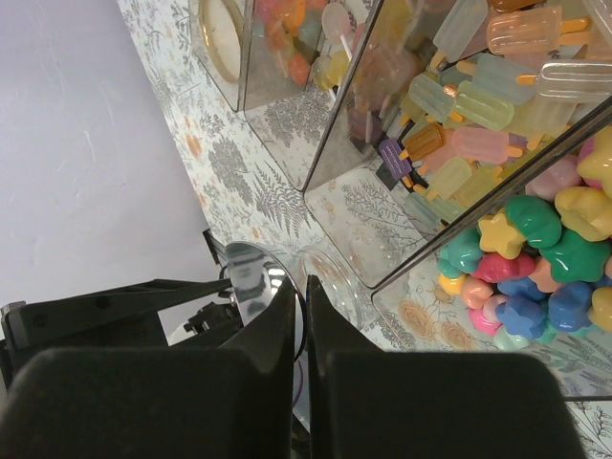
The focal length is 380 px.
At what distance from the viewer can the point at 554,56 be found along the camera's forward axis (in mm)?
139

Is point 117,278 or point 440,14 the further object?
point 117,278

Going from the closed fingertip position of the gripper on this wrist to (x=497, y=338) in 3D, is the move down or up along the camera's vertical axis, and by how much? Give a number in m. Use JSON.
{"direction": "down", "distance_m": 0.042}

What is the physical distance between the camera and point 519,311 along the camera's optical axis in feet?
0.607

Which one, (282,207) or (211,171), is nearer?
(282,207)

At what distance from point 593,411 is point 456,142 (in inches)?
6.78

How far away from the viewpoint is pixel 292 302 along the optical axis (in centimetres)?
11.1

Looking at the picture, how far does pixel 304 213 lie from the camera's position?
40.6cm

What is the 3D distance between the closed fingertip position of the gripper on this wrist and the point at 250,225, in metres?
0.446

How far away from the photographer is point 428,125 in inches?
8.03

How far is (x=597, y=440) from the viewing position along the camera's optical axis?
0.218 meters

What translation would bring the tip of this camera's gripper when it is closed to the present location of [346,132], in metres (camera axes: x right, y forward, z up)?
(0.024, 0.060, 0.075)

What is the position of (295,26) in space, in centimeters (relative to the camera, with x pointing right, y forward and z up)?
(-0.7, 25.4, 14.1)

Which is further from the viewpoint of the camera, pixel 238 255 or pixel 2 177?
pixel 2 177

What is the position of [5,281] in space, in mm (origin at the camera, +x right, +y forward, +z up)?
(-571, 704, -91)

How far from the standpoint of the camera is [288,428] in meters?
0.061

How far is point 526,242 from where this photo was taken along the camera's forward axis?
0.175 meters

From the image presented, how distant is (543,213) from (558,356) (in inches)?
4.47

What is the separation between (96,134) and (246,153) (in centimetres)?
42.7

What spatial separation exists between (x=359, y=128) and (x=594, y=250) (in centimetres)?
12.9

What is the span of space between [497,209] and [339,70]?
136 millimetres

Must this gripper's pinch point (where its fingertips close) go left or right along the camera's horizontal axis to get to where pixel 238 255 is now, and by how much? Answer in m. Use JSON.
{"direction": "left", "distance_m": 0.035}

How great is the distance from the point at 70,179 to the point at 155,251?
224mm

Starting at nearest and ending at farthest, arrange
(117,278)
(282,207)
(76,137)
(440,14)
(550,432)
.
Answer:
(550,432) → (440,14) → (282,207) → (76,137) → (117,278)

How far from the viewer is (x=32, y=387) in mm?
32

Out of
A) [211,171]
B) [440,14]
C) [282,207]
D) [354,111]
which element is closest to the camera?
[440,14]

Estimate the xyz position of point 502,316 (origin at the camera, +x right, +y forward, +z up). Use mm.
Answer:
(102, 194, -43)
